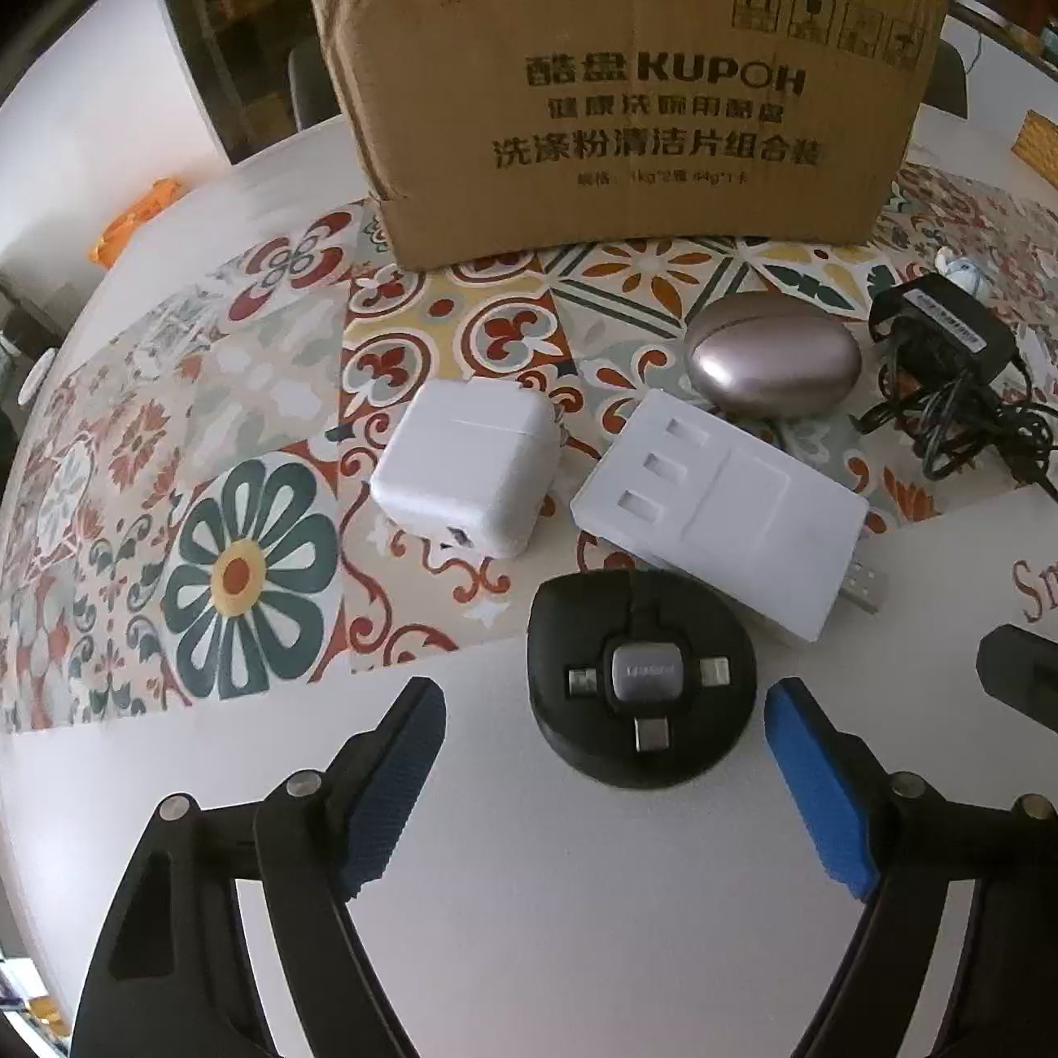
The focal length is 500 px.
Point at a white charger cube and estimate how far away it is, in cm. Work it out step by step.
Pixel: (692, 494)
Edge pixels: (607, 451), (848, 573)
Span in the image = sqrt((848 - 607)**2 + (573 - 451)**2) = 270 px
Physical span ~ 7.6 cm
Distance from the camera = focal length * physical span / span in the image = 500 * 7.6 / 270 = 14.1 cm
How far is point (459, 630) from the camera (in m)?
0.139
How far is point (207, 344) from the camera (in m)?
0.193
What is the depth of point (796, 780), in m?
0.090
